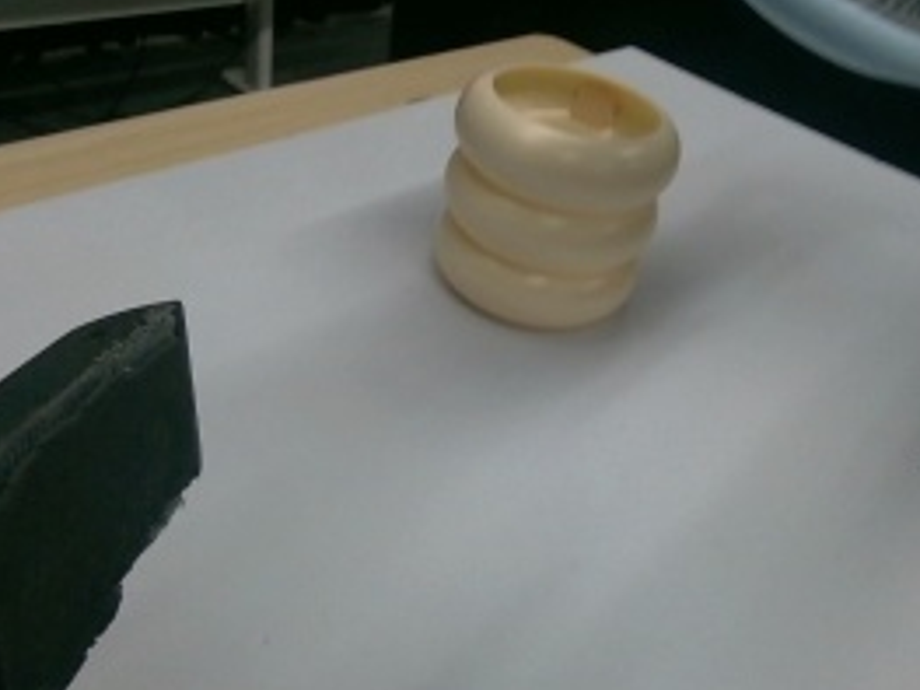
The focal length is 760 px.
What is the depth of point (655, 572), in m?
0.270
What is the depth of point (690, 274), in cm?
43.2
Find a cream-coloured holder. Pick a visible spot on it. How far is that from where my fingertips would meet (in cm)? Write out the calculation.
Where the fingertips would meet: at (561, 330), depth ≈ 11.4 cm
Cream-coloured holder: at (557, 194), depth ≈ 31.3 cm
Forward = object depth - fingertip depth = 31.3 - 11.4 = 19.9 cm
Right of the fingertips ≈ 1.5 cm
Down from the fingertips ≈ -4.3 cm
Distance = sqrt(forward^2 + right^2 + down^2) = sqrt(19.9^2 + 1.5^2 + (-4.3)^2) = 20.4 cm
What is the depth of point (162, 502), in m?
0.081
